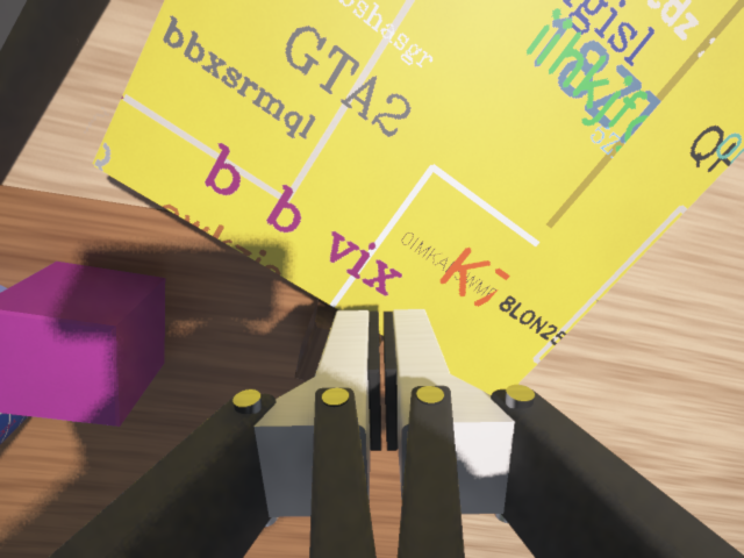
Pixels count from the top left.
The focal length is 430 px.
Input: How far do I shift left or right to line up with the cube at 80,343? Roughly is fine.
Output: Left by 9cm.
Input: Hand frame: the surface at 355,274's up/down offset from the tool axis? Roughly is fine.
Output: Up by 1cm.
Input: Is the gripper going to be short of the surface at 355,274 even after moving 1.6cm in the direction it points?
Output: Yes.
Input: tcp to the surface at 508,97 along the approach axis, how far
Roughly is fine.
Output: 3cm.
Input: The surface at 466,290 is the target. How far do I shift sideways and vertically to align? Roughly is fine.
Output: Right by 3cm; up by 0cm.
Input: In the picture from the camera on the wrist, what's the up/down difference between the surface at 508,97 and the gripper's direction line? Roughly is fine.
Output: Up by 6cm.
